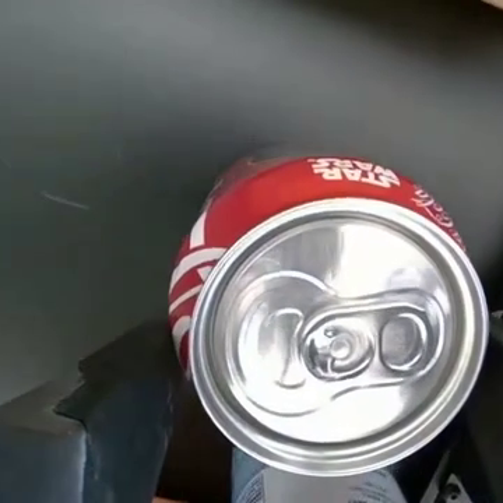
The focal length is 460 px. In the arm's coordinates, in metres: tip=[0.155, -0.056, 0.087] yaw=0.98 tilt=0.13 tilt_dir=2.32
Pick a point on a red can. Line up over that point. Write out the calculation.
Red can: pixel (334, 302)
Where the gripper would land: (307, 330)
Offset right in the picture ≈ 0.000 m
Offset up in the picture ≈ 0.016 m
Picture right, in the arm's axes = (cos(yaw), sin(yaw)) = (cos(0.98), sin(0.98)) = (0.557, 0.830)
Picture up, in the arm's axes = (-sin(yaw), cos(yaw)) = (-0.830, 0.557)
Move = offset right · picture right + offset up · picture up = 0.000 · (0.557, 0.830) + 0.016 · (-0.830, 0.557) = (-0.013, 0.009) m
Target = tip + move = (0.155, -0.056) + (-0.013, 0.009) = (0.142, -0.047) m
Distance to move = √((-0.013)² + 0.009²) = 0.016 m
Lined up before moving (within 0.02 m)? 0.016 < 0.02, so yes
